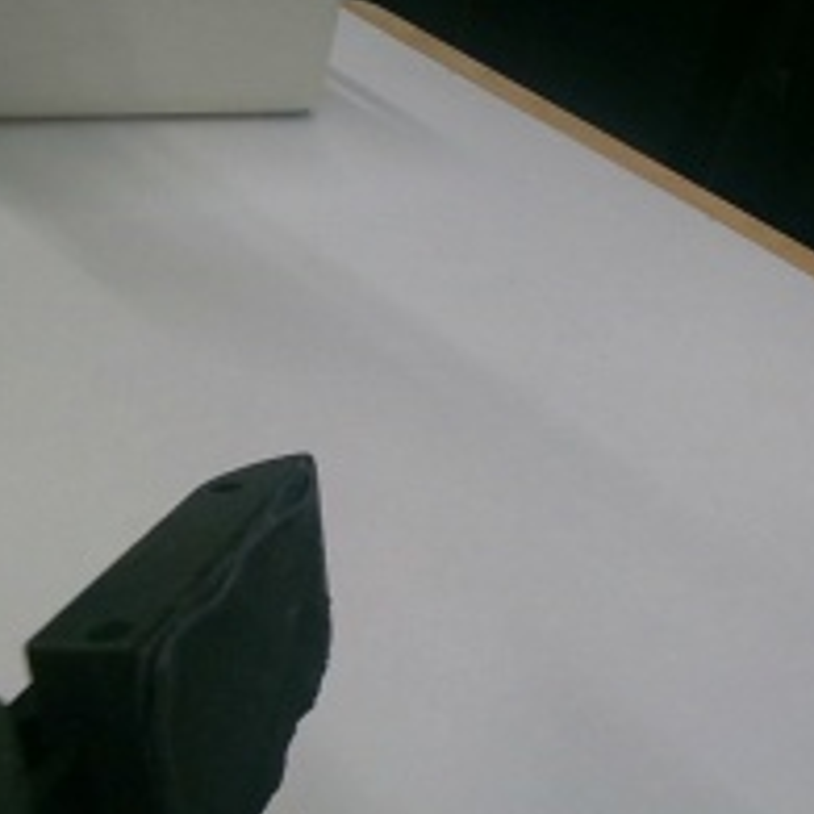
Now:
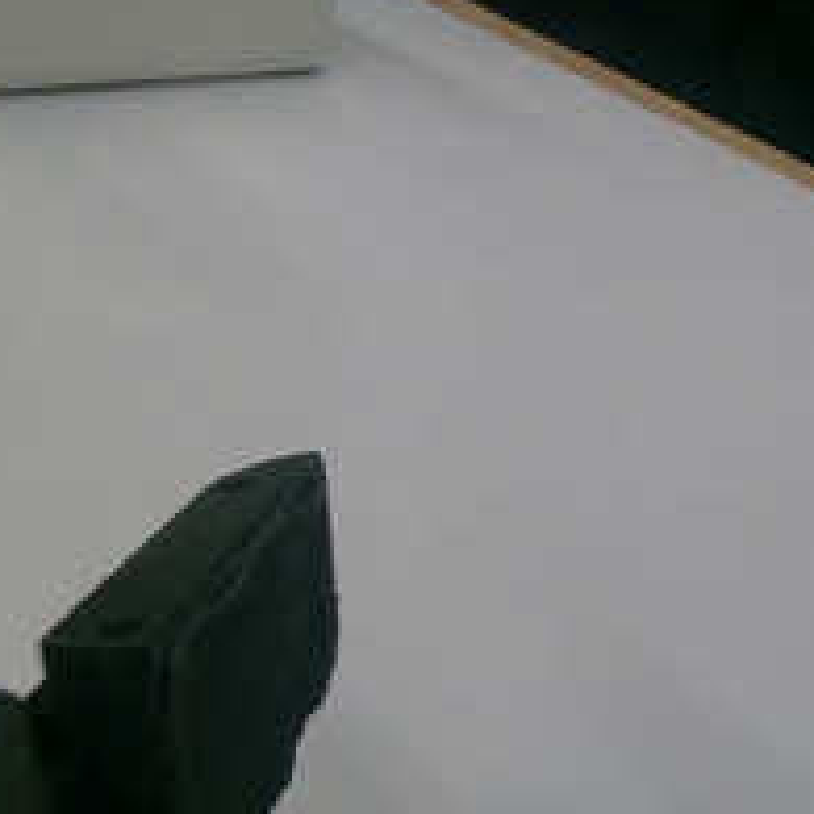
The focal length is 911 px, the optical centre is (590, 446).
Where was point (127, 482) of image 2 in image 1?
[114, 505]
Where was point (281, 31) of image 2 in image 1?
[276, 74]
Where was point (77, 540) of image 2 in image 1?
[65, 559]
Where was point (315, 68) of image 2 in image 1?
[306, 111]
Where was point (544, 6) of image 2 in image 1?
[525, 53]
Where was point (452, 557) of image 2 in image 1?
[423, 590]
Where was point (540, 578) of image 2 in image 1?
[505, 614]
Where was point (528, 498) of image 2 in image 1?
[496, 538]
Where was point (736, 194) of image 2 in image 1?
[704, 254]
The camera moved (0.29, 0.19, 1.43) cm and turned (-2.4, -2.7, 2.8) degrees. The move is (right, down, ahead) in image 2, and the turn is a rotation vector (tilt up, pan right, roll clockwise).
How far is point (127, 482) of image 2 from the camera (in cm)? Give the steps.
In image 1: (114, 505)
Lens distortion: small
With the camera's turn undone = (114, 505) rotated by (2.4, 2.7, -2.8) degrees = (171, 487)
Shift in x = 171 - 127 = 44 px
Pixels from centre = 171 - 590 = -419 px
Depth = (focal length * move right - pixels from centre * move ahead) / shift = (911 * 0.29 - (-419) * 1.43) / 44 = (264.19 - (-599.17)) / 44 = 863.36 / 44 = 19.6 cm
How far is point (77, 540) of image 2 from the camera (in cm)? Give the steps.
In image 1: (65, 559)
Lens distortion: small
With the camera's turn undone = (65, 559) rotated by (2.4, 2.7, -2.8) degrees = (128, 542)
Shift in x = 128 - 77 = 51 px
Pixels from centre = 128 - 590 = -462 px
Depth = (focal length * move right - pixels from centre * move ahead) / shift = (911 * 0.29 - (-462) * 1.43) / 51 = (264.19 - (-660.66)) / 51 = 924.85 / 51 = 18.1 cm
